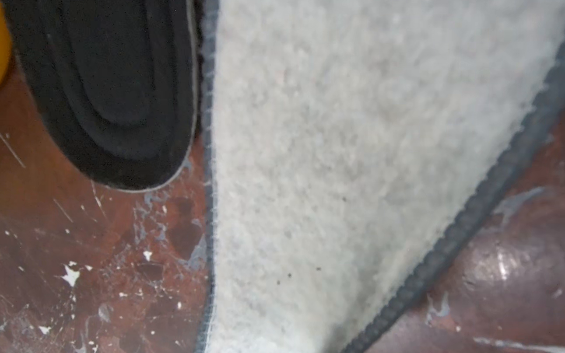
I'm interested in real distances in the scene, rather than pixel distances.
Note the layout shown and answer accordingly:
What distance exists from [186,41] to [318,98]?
1.67 inches

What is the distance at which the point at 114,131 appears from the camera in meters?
0.111

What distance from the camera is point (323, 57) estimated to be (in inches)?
2.72

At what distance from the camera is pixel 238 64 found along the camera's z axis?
80mm

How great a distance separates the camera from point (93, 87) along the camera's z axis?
0.109 metres

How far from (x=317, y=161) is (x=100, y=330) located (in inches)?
6.11

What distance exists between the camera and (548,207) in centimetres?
7.3

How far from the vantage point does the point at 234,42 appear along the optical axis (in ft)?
0.260

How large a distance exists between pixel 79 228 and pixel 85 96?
0.205ft

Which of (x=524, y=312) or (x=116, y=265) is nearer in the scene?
(x=524, y=312)

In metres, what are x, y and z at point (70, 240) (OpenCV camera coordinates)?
(-0.096, 0.028, 0.150)

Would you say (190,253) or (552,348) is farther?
(190,253)

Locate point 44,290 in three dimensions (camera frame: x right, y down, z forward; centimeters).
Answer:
(-12.1, 5.6, 16.8)

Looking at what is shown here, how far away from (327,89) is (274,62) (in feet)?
0.048

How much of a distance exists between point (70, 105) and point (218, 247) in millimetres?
70

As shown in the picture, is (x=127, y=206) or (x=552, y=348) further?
(x=127, y=206)

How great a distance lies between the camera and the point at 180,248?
0.416 feet

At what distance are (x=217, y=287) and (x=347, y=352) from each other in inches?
1.77

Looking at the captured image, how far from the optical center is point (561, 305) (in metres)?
0.076

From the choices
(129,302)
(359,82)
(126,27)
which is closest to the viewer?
(359,82)

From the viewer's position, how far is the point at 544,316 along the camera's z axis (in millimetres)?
79

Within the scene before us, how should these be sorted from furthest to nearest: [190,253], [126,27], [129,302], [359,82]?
[129,302]
[190,253]
[126,27]
[359,82]

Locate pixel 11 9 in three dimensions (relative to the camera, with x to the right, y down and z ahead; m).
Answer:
(-0.079, -0.045, 0.106)
